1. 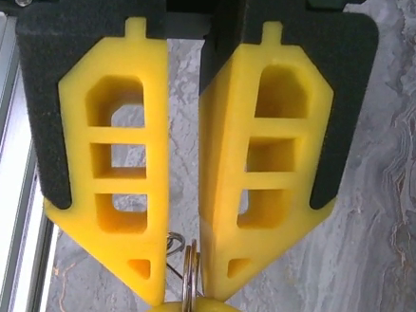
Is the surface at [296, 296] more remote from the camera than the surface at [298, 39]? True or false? true
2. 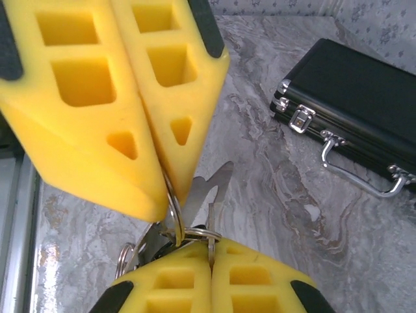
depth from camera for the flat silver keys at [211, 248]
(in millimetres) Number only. 80
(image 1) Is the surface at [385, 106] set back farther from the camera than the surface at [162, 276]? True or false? true
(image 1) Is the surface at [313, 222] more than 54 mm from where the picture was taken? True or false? true
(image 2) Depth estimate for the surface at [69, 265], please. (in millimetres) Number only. 229
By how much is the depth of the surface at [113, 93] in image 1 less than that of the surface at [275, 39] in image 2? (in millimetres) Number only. 497
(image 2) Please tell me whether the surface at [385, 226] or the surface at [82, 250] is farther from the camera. surface at [385, 226]
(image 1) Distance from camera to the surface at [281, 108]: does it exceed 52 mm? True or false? true
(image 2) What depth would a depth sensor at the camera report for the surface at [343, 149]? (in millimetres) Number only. 355
